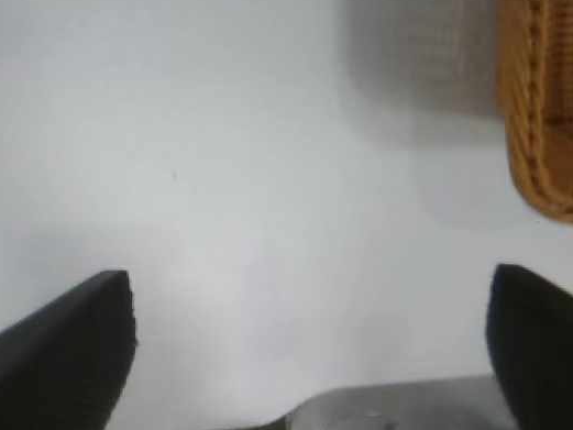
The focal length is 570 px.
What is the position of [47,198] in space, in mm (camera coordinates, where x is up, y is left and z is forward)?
(9, 132, 324)

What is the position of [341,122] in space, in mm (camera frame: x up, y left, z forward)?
(53, -32, 325)

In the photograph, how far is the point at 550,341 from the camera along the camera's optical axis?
96 millimetres

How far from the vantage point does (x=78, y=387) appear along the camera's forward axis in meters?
0.102

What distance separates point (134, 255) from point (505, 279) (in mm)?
260

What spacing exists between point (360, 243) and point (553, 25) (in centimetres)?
16.4

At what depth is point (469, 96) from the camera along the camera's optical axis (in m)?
0.326

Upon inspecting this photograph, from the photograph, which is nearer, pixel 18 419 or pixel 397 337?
pixel 18 419

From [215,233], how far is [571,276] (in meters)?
0.232

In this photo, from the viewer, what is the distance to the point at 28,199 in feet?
1.062

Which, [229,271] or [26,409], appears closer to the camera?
[26,409]

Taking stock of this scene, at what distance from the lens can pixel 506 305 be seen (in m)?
0.114

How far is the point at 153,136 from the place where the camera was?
319 mm

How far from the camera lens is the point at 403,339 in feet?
1.207

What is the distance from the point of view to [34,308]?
34.3 centimetres

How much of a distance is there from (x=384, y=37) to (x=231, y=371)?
22.2cm

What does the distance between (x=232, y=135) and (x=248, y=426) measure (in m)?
0.191

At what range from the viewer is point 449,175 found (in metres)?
0.338

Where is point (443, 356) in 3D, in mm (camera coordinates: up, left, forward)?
(-93, -104, 375)

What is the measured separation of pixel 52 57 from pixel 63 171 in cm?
6.1
